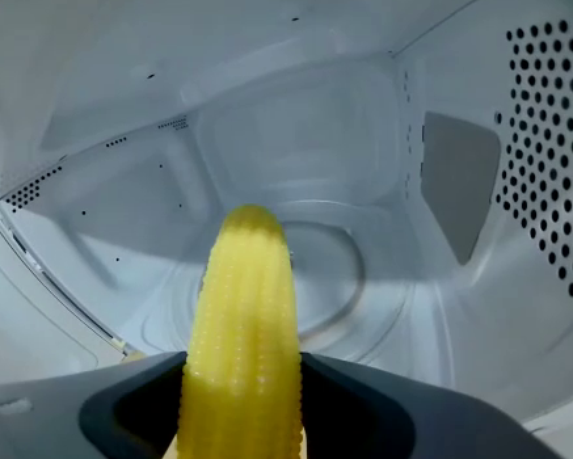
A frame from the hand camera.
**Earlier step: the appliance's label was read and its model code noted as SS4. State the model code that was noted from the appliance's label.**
SS4

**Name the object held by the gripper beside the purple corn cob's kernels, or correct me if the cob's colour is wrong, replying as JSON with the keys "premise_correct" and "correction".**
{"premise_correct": false, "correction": "The corn cob is yellow, not purple."}

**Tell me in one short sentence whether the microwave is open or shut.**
The microwave is open.

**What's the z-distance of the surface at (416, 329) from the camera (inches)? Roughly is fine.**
Approximately 5 in

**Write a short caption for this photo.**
Gripper holding corn inside a microwave

